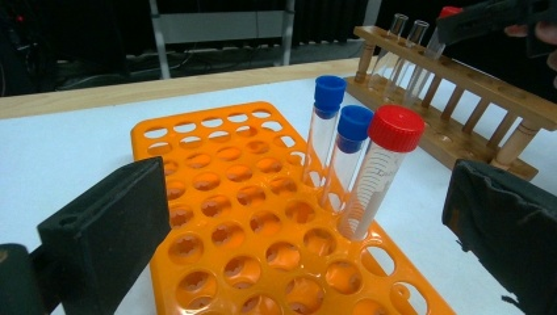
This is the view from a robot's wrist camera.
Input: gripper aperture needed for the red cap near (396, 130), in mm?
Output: 19 millimeters
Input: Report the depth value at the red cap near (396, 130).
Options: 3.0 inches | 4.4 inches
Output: 4.4 inches
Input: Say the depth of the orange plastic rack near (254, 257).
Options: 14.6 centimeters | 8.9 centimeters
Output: 14.6 centimeters
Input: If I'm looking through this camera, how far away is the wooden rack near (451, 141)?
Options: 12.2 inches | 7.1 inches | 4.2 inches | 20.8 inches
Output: 12.2 inches
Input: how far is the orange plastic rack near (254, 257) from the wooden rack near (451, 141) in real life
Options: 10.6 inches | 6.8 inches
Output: 10.6 inches
